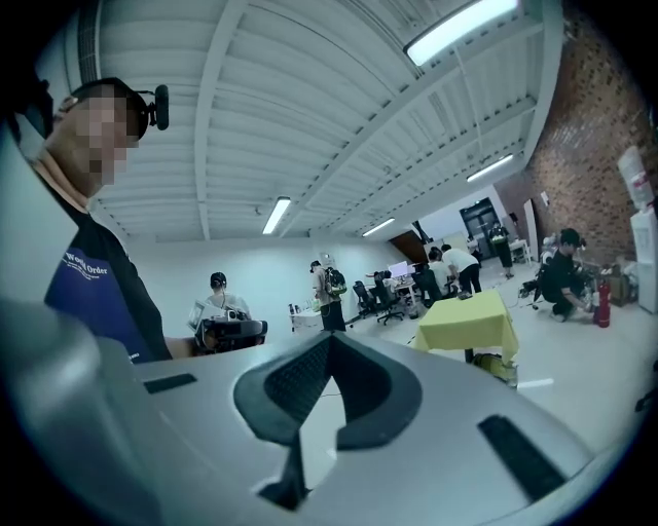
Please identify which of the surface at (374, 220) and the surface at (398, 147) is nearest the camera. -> the surface at (398, 147)
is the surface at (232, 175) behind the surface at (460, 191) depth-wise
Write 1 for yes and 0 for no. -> 0
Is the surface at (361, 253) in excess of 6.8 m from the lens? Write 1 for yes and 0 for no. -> 0
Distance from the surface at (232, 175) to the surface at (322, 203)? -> 1.89 m
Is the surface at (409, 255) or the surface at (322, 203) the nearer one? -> the surface at (322, 203)
